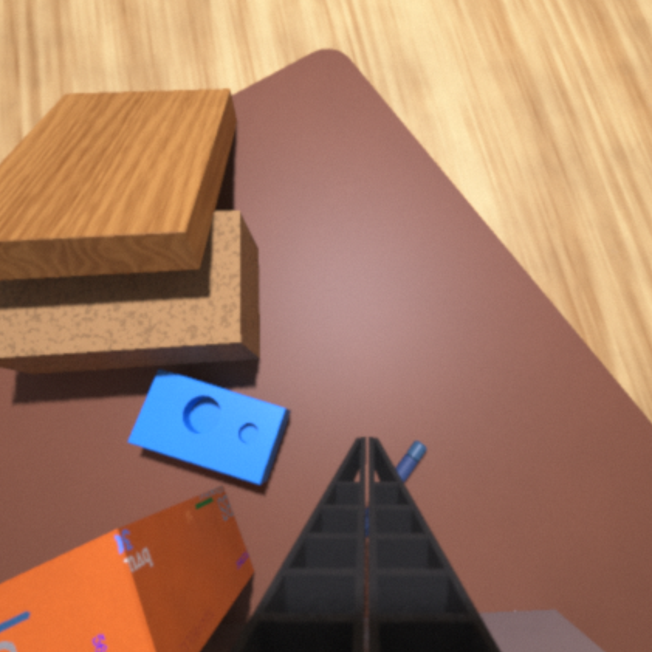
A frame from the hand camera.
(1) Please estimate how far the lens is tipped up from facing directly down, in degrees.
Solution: 14
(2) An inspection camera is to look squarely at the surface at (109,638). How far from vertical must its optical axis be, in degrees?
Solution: 0
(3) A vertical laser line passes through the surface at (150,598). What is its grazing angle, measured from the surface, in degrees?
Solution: 0
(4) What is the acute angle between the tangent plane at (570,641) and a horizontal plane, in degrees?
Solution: 90
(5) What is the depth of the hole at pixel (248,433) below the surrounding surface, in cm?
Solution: 0.5
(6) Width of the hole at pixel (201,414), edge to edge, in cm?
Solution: 1.8
